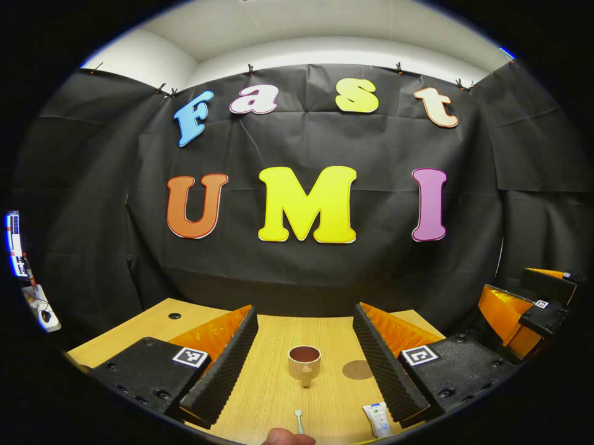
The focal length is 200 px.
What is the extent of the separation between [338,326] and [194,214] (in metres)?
0.71

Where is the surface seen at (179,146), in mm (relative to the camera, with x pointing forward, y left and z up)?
(737, 550, 398)

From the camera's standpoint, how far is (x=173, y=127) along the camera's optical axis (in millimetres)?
744

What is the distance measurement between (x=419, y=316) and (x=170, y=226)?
42.31 inches

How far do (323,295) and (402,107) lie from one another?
38.56 inches

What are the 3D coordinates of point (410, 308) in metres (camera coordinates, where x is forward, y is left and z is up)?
(0.606, -0.435, -0.379)

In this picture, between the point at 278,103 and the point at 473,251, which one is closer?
the point at 473,251

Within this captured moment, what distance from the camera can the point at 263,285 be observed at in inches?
27.26

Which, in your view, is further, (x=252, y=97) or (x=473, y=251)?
(x=252, y=97)

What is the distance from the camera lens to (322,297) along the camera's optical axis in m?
0.68

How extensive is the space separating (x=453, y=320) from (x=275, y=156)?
102.4 cm

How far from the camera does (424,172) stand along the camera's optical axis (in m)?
0.62

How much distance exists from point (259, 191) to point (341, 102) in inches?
21.44

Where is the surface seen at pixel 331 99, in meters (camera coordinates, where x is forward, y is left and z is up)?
(0.680, -0.138, 0.594)

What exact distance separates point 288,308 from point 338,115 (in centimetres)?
88.6

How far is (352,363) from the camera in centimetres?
36.6

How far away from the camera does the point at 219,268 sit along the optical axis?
27.70 inches

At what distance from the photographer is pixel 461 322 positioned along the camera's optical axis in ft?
1.59

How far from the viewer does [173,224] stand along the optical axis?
72.4 centimetres

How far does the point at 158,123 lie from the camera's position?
0.75 metres
